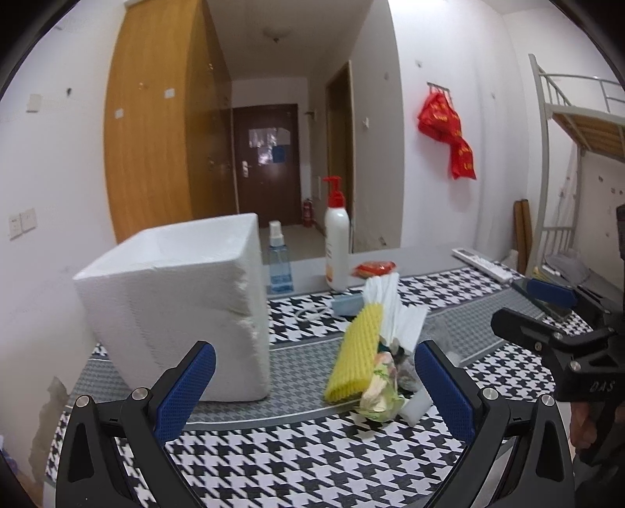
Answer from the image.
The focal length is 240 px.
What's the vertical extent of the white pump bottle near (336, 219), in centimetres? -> I'd say 15.7 centimetres.
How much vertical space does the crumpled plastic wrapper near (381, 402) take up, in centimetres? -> I'd say 4.1 centimetres.
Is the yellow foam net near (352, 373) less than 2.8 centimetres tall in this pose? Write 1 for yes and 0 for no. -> 0
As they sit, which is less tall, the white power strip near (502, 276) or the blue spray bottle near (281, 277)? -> It's the white power strip.
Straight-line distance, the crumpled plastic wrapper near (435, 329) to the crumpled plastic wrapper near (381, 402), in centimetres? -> Just about 13.3 centimetres.
